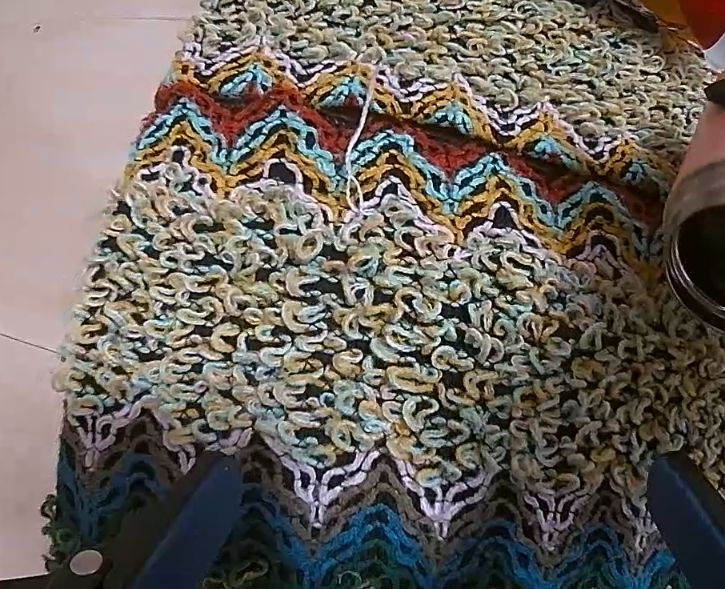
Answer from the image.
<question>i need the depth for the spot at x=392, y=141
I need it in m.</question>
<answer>0.181 m.</answer>
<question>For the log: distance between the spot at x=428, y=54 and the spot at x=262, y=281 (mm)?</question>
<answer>117 mm.</answer>
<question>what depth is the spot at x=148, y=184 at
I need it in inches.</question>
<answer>6.8 in.</answer>
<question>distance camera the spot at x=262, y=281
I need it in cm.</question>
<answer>16.4 cm.</answer>
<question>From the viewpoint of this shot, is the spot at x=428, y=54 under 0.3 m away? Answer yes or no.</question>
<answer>Yes.</answer>
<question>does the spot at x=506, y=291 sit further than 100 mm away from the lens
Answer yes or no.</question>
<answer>Yes.</answer>
